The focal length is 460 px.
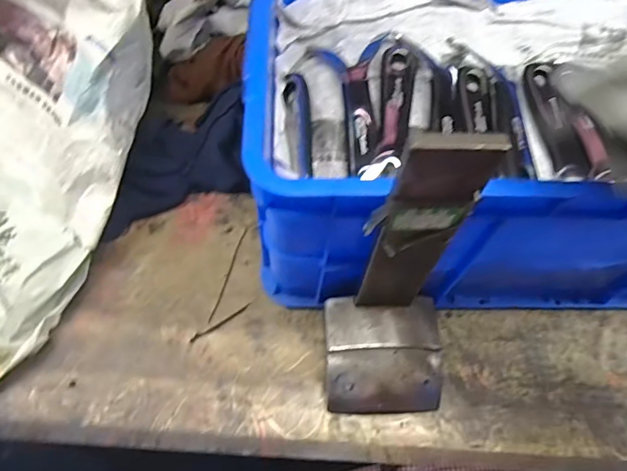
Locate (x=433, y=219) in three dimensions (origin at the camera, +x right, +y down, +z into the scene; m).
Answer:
(0.074, -0.010, 0.284)

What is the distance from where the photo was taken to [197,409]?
407 mm

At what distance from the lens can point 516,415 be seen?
41.9cm

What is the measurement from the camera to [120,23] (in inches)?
16.21

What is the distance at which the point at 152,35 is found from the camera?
53.7 centimetres

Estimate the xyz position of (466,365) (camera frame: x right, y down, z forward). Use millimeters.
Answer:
(143, 121, 440)

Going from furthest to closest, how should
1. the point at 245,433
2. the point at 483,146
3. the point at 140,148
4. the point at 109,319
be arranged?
1. the point at 140,148
2. the point at 109,319
3. the point at 245,433
4. the point at 483,146

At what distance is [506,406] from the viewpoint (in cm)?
42.2

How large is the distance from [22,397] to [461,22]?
1.934 ft

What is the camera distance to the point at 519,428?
41.5 centimetres

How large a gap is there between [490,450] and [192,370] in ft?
0.881

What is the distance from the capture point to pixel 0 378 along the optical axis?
1.317 feet

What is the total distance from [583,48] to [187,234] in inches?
18.81

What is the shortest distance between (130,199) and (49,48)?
16.5cm

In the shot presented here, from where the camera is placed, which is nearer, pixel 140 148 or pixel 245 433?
pixel 245 433

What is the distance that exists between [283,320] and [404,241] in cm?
18.8

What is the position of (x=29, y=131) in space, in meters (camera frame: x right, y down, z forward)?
(-0.292, -0.107, 0.465)

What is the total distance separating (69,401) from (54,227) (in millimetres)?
163

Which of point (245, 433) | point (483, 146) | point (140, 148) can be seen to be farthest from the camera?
point (140, 148)

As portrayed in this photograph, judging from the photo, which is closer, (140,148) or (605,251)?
(605,251)

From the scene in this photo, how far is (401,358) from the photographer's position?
0.395 meters

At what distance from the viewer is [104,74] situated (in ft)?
1.377

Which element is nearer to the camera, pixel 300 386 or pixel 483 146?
pixel 483 146
